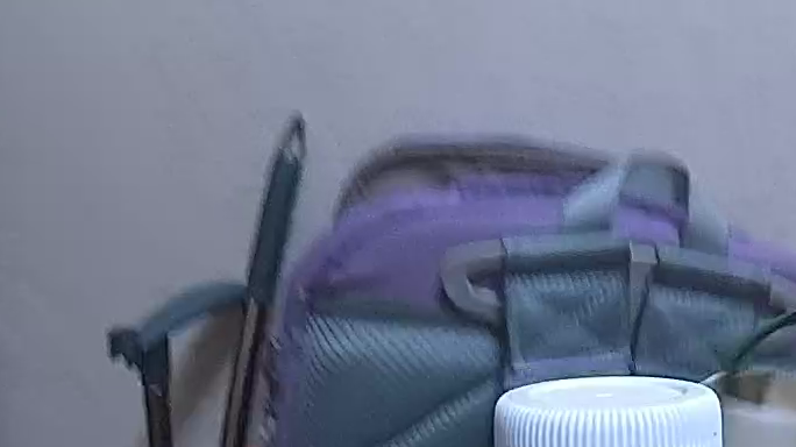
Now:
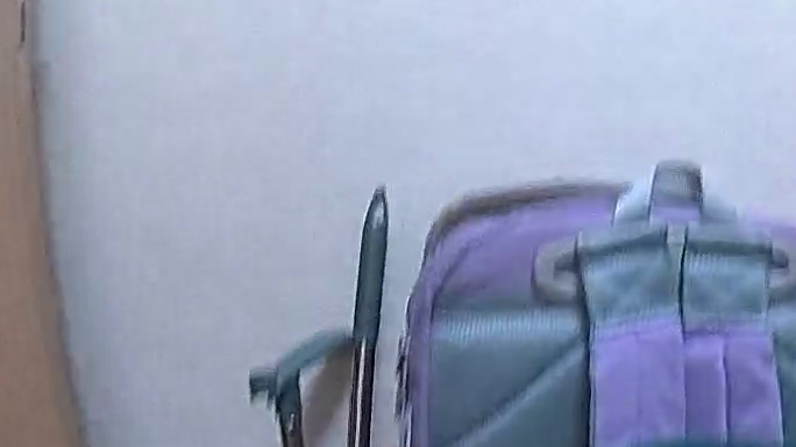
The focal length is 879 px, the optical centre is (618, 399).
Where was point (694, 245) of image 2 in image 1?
[665, 271]
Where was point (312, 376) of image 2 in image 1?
[186, 337]
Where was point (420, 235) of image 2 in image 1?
[337, 183]
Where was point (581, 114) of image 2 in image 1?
[556, 60]
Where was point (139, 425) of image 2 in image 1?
[5, 357]
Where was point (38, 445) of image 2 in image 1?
out of view
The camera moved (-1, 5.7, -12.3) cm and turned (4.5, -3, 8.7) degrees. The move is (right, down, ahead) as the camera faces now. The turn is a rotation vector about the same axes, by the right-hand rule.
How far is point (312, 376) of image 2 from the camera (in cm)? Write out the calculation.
In image 1: (186, 337)
Lens distortion: too large to triangulate
Depth by eye ≈ 67.4 cm
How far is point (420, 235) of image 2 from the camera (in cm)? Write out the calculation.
In image 1: (337, 183)
Lens distortion: too large to triangulate
Depth by eye ≈ 66.1 cm
